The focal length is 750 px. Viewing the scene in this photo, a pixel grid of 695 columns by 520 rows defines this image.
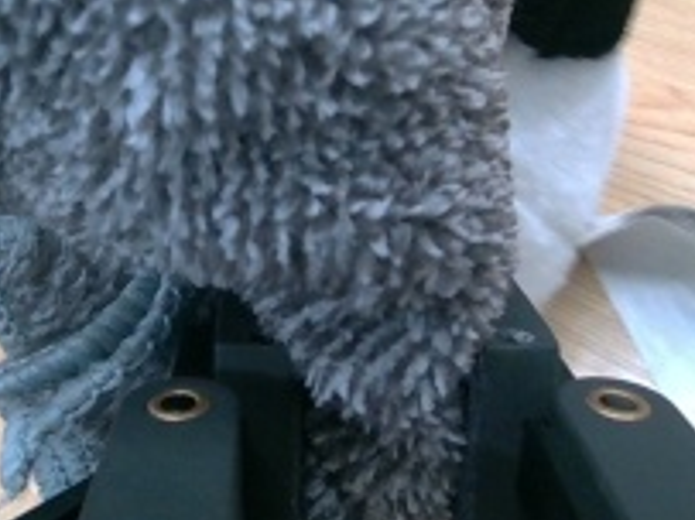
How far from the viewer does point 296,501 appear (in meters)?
0.078

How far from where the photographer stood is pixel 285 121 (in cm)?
6.2

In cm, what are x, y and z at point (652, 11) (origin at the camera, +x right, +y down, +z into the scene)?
(9.8, -8.1, 24.7)

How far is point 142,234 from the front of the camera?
6.5cm

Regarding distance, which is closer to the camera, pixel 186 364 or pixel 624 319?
pixel 186 364

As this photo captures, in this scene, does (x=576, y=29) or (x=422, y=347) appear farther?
(x=576, y=29)

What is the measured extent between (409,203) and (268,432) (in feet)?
0.091

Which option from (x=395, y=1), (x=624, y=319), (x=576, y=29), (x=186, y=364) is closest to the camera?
(x=395, y=1)

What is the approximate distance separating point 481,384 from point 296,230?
0.026 metres

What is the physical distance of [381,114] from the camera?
0.065 m

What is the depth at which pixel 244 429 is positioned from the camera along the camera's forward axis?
7.6 centimetres

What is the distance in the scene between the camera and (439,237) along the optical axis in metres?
0.070

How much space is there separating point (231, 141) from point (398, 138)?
15mm

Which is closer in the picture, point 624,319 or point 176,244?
point 176,244

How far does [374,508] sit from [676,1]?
22.3cm

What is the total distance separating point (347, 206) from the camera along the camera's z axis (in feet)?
0.218

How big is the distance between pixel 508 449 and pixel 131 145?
4.9 cm

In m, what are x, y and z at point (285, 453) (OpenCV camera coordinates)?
(-0.006, 0.020, 0.076)

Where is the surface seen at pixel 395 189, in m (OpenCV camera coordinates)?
(0.004, -0.006, 0.068)

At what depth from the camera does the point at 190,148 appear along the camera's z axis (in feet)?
0.203

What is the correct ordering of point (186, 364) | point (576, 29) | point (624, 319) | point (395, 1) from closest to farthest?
1. point (395, 1)
2. point (186, 364)
3. point (576, 29)
4. point (624, 319)

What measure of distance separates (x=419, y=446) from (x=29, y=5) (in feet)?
0.183

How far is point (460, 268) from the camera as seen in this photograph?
73mm
